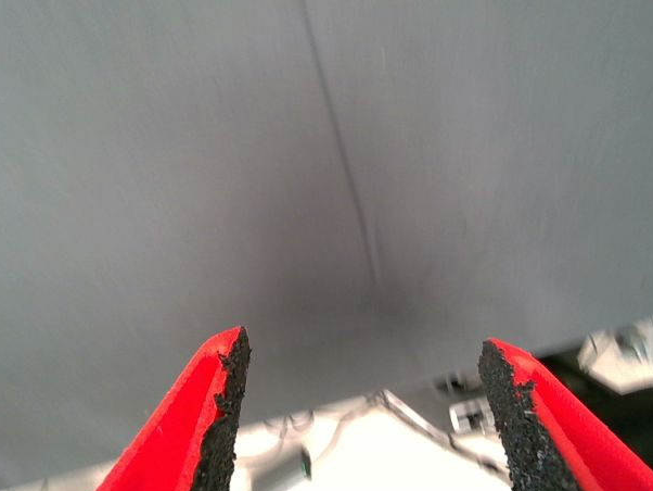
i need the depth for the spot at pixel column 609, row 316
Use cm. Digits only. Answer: 23
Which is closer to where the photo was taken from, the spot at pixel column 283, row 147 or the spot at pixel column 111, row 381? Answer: spot at pixel column 283, row 147
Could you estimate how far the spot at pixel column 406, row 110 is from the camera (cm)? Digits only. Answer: 18
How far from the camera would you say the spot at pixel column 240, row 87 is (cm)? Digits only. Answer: 18
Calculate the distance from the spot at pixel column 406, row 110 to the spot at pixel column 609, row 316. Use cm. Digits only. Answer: 16
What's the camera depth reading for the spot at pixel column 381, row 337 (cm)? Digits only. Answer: 22
